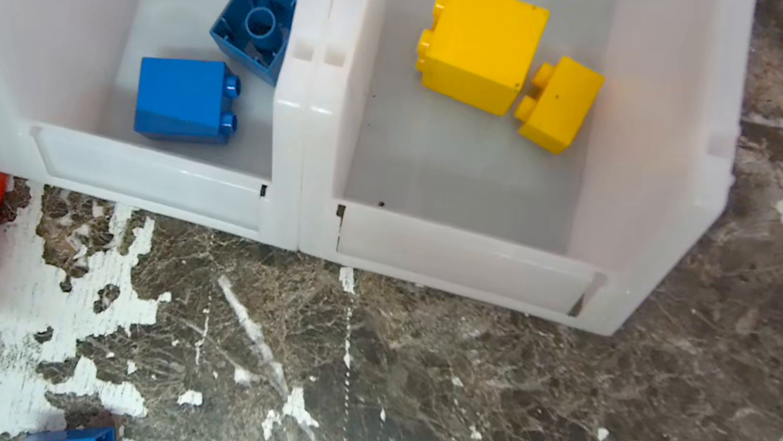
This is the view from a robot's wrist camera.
Prompt: To shift a digital zoom from framing the small blue lego at [190, 90] to framing the yellow lego at [479, 45], which horizontal direction must the view pan in the image, right or left?
Response: right

Prompt: Scanning the photo from right to left, which object comes up first: the small blue lego at [190, 90] or the yellow lego at [479, 45]?
Response: the yellow lego

